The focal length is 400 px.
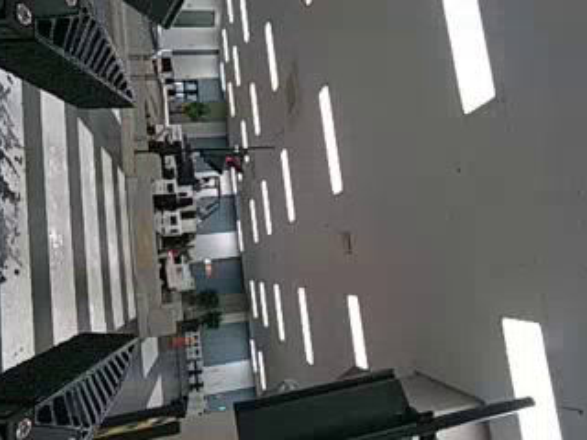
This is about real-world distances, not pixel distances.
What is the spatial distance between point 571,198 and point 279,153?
582.9 centimetres

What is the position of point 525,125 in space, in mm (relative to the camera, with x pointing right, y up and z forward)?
(1126, 459, 1950)

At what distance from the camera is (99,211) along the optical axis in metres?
4.46

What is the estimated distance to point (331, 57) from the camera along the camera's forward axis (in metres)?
4.46

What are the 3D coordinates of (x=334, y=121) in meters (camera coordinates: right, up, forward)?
(0.462, 1.107, 4.502)

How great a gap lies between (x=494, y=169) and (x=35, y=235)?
115.08 inches

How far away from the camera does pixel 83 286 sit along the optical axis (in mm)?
3596

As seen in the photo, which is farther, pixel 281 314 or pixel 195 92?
pixel 195 92

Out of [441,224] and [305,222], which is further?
[305,222]

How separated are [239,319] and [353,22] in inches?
434.46

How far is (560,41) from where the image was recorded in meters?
1.73

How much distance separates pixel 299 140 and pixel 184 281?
499.4cm

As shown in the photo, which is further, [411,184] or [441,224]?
[411,184]

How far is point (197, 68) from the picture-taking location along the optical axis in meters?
12.47

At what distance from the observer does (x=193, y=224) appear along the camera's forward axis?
9.90 m

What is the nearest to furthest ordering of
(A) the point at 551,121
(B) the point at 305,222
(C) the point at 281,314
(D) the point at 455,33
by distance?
(A) the point at 551,121 → (D) the point at 455,33 → (B) the point at 305,222 → (C) the point at 281,314

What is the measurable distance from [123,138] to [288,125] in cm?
264.9

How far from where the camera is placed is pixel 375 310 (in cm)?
393.0

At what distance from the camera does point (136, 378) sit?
221.06 inches

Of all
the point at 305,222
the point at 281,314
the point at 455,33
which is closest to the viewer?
the point at 455,33

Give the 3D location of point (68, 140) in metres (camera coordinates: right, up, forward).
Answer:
(-2.047, 0.727, 3.554)

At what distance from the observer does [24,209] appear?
253.1cm

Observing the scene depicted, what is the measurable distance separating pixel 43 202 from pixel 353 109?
9.345 ft
